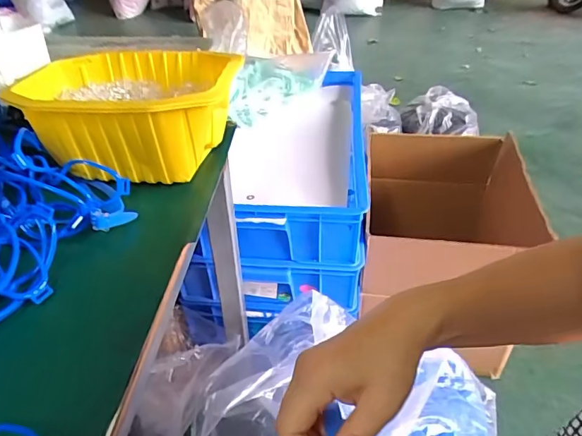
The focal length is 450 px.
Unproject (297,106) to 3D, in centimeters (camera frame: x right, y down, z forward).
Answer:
(1.6, -29.2, 119.7)

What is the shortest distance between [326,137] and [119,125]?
85.0 cm

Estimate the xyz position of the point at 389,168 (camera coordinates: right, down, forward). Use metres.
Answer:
(0.292, -0.146, 1.357)

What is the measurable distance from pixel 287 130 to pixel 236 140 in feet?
0.463

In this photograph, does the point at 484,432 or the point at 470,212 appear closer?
the point at 484,432

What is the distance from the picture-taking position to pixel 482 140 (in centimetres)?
125.3

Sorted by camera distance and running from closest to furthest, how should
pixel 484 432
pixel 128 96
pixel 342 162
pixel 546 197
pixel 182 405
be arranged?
pixel 128 96
pixel 484 432
pixel 182 405
pixel 342 162
pixel 546 197

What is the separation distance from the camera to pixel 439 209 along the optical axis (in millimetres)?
1463

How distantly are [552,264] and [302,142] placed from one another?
3.117 feet

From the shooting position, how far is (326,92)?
126.1cm

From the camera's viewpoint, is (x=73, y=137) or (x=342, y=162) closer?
(x=73, y=137)

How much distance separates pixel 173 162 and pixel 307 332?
44.3 centimetres

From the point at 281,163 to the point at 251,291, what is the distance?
17.90 inches

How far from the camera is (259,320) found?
3.284 ft

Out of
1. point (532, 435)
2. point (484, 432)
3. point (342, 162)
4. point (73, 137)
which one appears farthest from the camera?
point (342, 162)

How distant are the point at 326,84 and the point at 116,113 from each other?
0.908 metres

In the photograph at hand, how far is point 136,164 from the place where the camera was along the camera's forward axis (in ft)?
1.705

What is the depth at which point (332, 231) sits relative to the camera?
851mm

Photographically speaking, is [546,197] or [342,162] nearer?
[342,162]

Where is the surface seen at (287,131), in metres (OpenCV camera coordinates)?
(-0.009, -0.232, 1.218)

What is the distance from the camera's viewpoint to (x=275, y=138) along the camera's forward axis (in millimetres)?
1222

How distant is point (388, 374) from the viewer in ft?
0.943

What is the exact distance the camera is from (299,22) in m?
1.859
